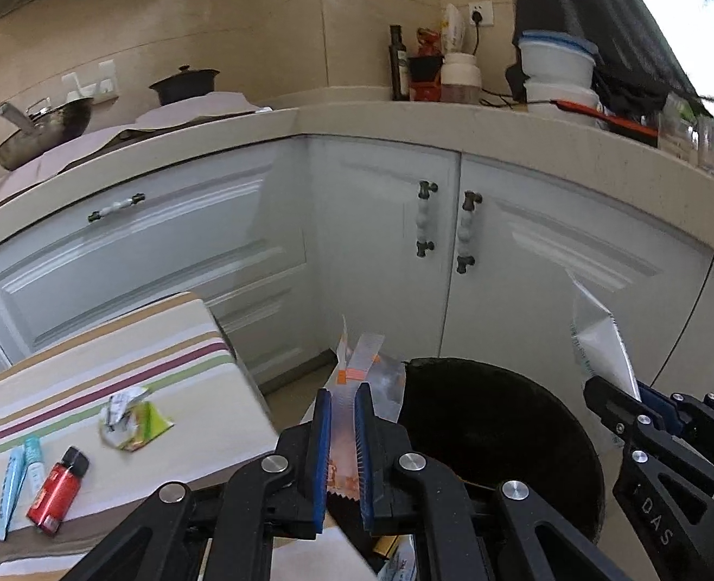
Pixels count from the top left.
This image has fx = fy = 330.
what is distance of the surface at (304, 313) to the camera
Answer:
Close to 89.0 centimeters.
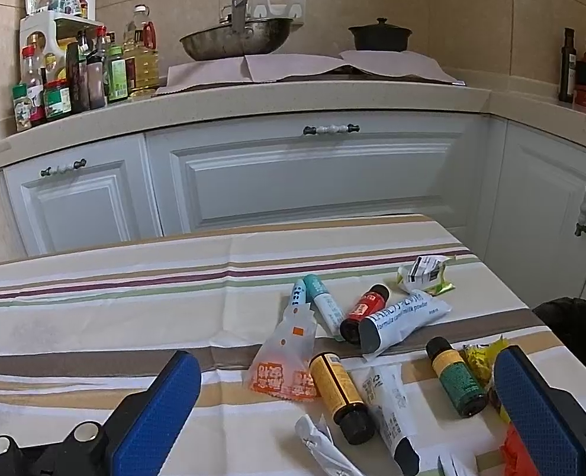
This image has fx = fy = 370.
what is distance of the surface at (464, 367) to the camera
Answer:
Close to 22.6 centimeters.
